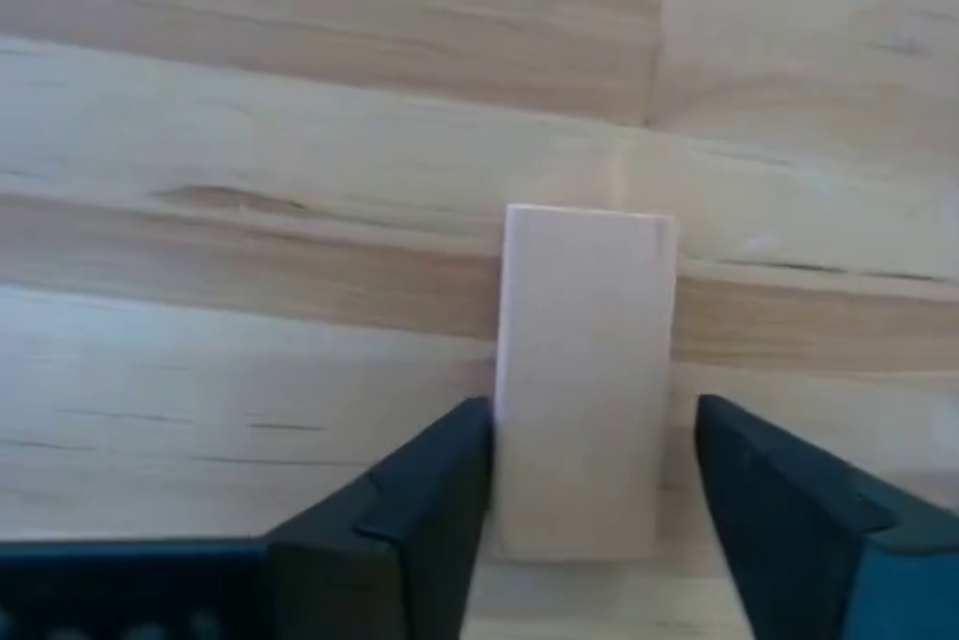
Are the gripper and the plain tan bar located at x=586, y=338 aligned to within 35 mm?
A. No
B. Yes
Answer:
B.
